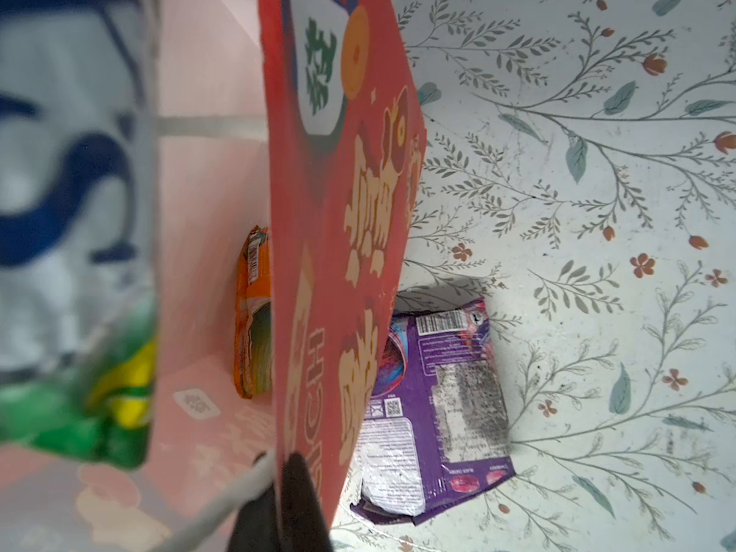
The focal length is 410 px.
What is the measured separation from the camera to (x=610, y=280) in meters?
0.366

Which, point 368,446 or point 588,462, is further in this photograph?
point 588,462

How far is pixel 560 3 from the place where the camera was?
374mm

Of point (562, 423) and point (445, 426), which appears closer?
point (445, 426)

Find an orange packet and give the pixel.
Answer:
(252, 323)

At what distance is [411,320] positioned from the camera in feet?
1.116

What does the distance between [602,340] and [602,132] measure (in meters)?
0.155

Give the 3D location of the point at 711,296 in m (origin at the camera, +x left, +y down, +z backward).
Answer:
(-0.246, 0.012, -0.364)

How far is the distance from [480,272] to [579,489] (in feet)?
0.544

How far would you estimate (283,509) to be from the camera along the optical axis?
0.246 feet

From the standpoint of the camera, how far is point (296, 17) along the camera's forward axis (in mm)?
71

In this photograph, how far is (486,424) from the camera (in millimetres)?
314

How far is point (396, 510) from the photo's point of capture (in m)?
0.317

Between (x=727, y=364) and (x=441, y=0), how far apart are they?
0.347m

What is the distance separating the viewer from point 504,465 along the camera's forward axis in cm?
31.4

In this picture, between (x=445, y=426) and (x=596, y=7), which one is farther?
(x=596, y=7)

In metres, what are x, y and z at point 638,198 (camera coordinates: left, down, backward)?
(-0.205, -0.058, -0.367)

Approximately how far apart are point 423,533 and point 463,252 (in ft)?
0.708
